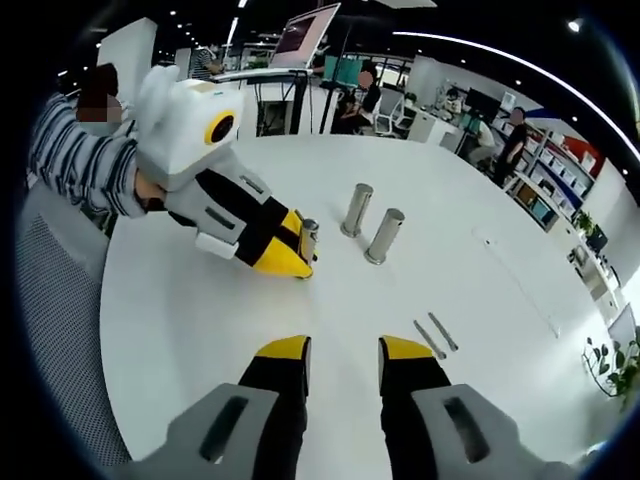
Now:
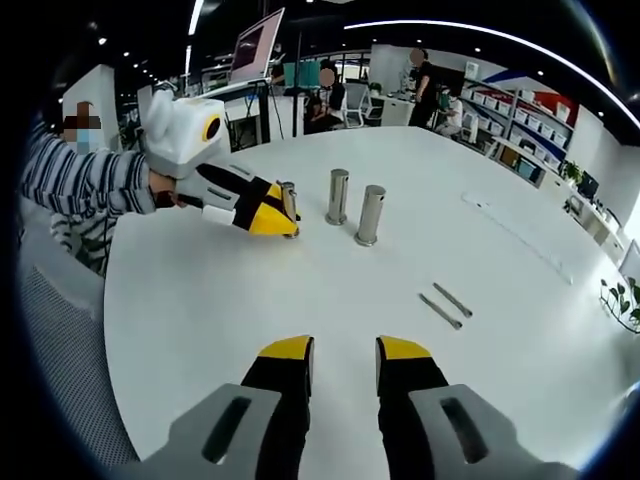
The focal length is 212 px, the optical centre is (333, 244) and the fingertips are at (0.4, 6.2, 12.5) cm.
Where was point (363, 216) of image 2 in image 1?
[377, 235]
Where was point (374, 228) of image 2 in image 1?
[385, 248]
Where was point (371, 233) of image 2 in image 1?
[381, 252]
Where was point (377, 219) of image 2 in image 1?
[391, 241]
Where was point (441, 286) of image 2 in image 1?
[435, 317]
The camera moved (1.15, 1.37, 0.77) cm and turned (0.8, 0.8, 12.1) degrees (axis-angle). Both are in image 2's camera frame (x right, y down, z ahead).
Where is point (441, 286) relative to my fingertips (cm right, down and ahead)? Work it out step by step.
In image 1: (435, 317)
Lens distortion: too large to triangulate
Depth by eye ≈ 19.3 cm
Right of the camera ≈ 11.0 cm
Down from the camera ≈ 4.3 cm
Offset = (right, down, depth) - fingertips = (11.0, 4.3, 19.3) - (0.4, 6.2, 12.5) = (10.6, -1.9, 6.8) cm
Between the fingers? no
